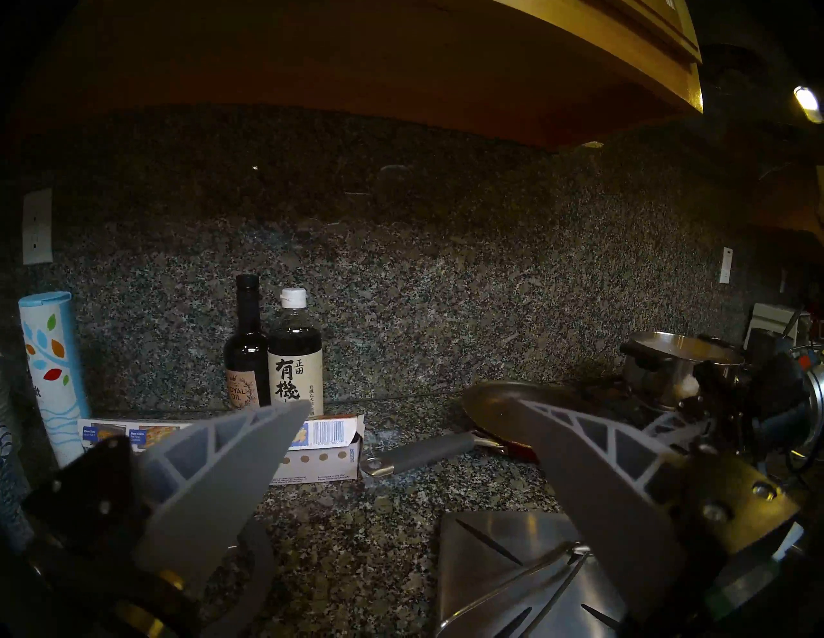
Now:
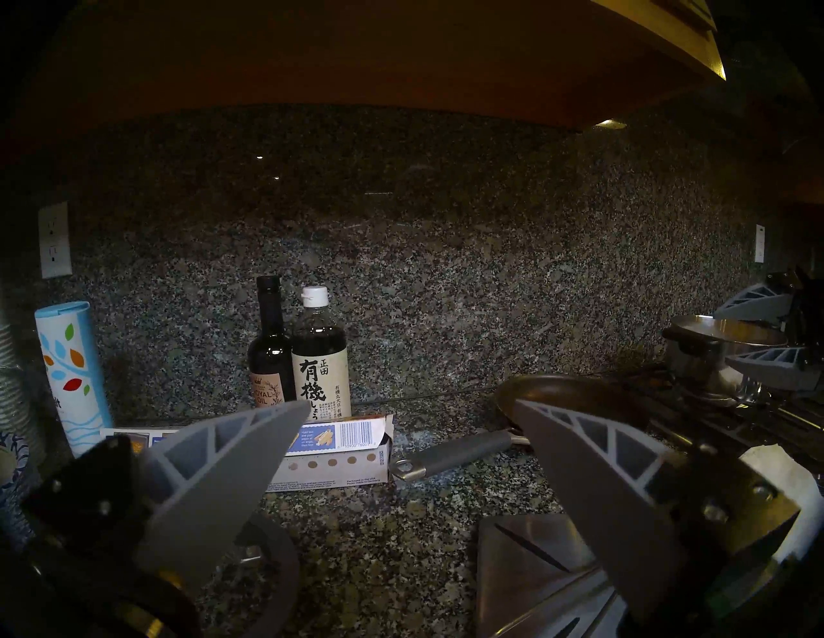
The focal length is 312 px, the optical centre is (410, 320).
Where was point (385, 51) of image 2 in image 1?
[376, 66]
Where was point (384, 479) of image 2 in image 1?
[353, 476]
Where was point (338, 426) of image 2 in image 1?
[311, 424]
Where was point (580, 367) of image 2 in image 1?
[543, 375]
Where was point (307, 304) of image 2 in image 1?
[285, 305]
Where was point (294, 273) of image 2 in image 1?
[273, 273]
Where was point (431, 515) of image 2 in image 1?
[397, 511]
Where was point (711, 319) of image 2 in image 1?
[669, 336]
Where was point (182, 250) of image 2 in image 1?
[162, 244]
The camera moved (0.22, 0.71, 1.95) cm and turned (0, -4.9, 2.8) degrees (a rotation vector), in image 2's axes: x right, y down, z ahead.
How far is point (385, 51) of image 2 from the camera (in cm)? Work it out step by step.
Same point in image 1: (376, 66)
Lens distortion: too large to triangulate
Depth by eye: about 29.5 cm
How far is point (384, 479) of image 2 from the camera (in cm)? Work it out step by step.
Same point in image 1: (353, 476)
Lens distortion: small
Without the rotation = (353, 476) rotated by (0, 4.9, -2.8) degrees = (388, 476)
Shift in x = 388 - 384 = 4 px, too small to triangulate
Depth by eye: about 33.2 cm
